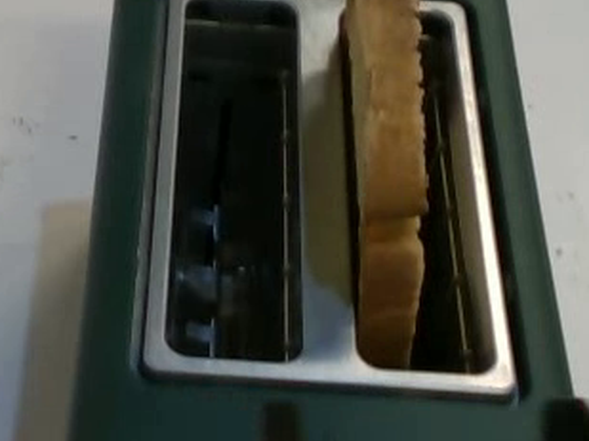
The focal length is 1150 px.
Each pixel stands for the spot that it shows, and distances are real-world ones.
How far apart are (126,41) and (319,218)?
0.291 ft

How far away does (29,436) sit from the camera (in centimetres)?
43.3

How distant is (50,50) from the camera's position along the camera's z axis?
561 millimetres

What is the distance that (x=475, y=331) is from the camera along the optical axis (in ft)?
1.006

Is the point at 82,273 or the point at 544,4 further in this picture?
the point at 544,4

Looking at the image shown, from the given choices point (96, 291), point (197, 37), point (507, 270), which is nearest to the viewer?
point (96, 291)

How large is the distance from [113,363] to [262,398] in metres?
0.036

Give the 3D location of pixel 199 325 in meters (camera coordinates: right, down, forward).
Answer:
(-0.032, 0.035, 0.385)

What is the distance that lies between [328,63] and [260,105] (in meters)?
0.055

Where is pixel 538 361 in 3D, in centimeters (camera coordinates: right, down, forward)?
(6.1, 3.6, 29.4)

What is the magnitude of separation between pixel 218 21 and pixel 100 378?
0.144m

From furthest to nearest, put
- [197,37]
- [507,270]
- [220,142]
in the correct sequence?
[220,142] > [197,37] > [507,270]

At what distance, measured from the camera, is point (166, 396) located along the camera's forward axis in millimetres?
268

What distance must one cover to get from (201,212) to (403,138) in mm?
155

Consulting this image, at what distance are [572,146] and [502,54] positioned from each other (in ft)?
0.703

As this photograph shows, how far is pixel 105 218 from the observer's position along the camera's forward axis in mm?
300

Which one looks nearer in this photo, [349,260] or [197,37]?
[349,260]

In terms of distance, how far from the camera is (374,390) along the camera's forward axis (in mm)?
279

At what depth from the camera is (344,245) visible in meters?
0.306

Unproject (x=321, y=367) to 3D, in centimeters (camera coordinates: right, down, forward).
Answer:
(0.7, 3.6, 28.0)

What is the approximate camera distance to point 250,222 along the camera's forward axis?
41.3cm

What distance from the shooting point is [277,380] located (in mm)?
276

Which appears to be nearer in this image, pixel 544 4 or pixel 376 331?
pixel 376 331
